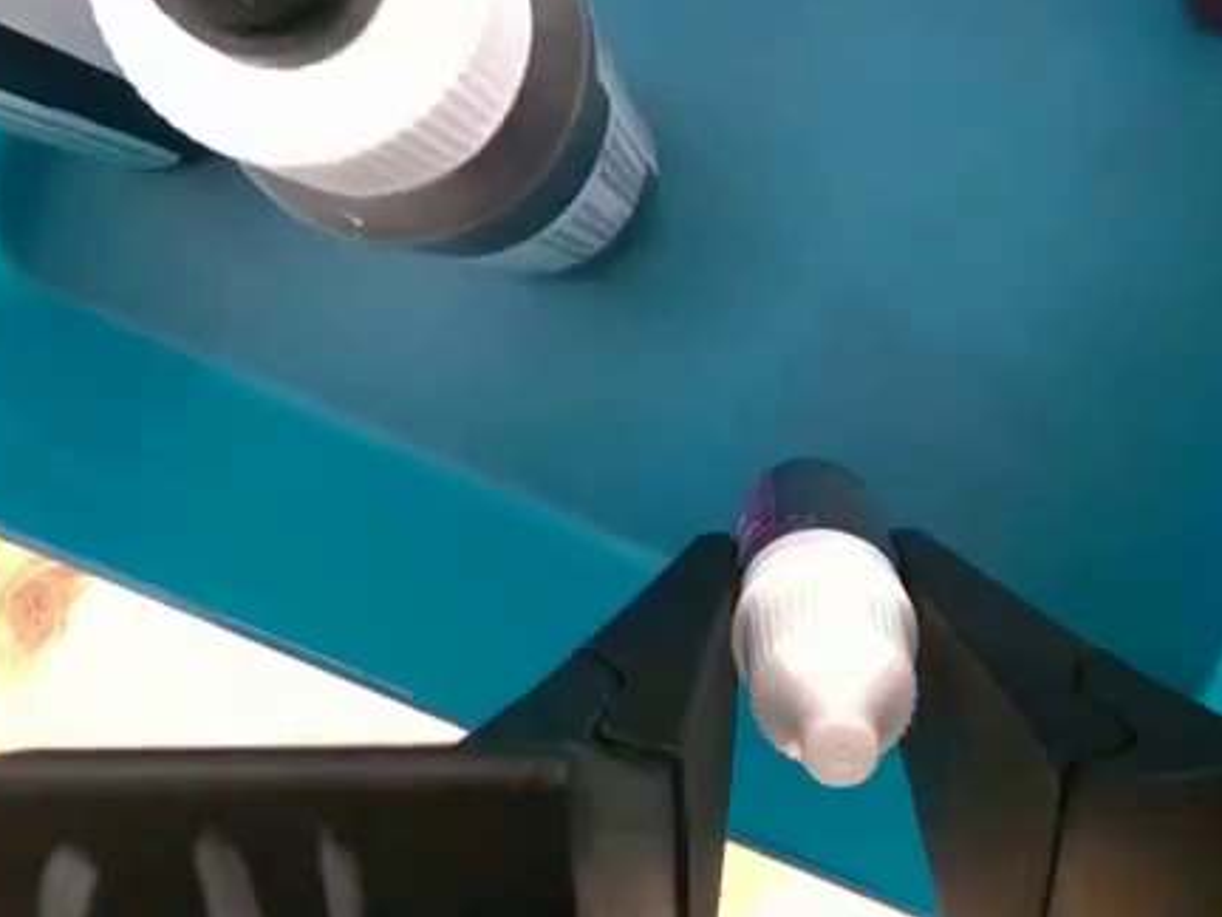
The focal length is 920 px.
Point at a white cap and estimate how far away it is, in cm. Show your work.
Position in the image: (827, 624)
Endpoints: (824, 530), (824, 782)
Apparent span = 782 - 530 = 252 px
Physical span ≈ 2.3 cm
Distance = focal length × physical span / apparent span = 920 × 2.3 / 252 = 8.4 cm
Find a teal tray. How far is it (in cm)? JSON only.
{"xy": [1166, 284], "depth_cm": 16.4}
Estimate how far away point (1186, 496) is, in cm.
16.7
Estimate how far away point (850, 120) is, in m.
0.160
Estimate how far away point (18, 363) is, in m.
0.141
